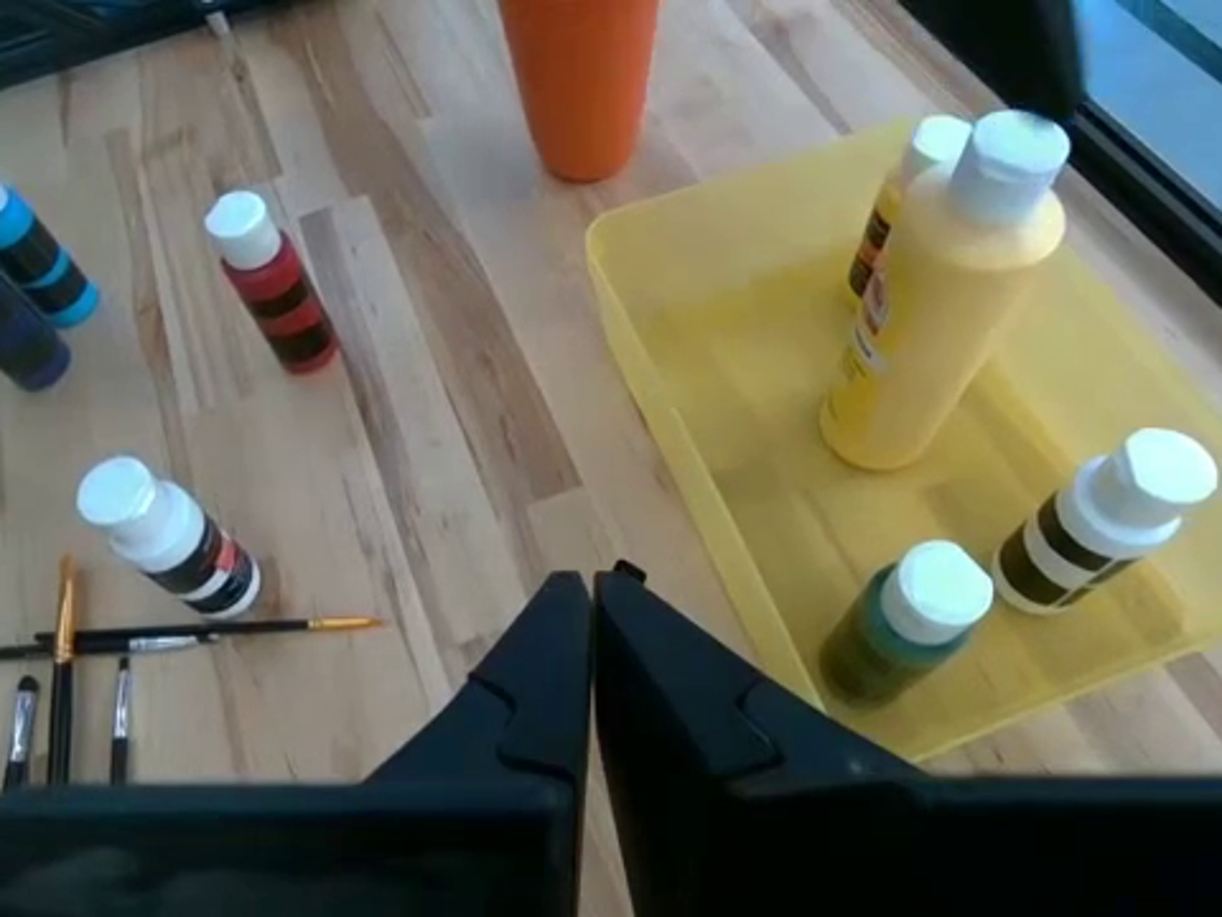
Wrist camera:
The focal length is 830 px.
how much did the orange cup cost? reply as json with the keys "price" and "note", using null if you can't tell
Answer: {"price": null, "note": "can't tell the price from the photo"}
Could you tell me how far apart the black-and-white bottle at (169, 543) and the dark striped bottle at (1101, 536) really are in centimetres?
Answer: It comes to 32.8 cm.
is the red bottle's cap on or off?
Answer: the cap is on.
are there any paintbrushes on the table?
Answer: yes, there are several paintbrushes on the table.
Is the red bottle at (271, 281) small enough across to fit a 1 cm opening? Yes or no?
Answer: No.
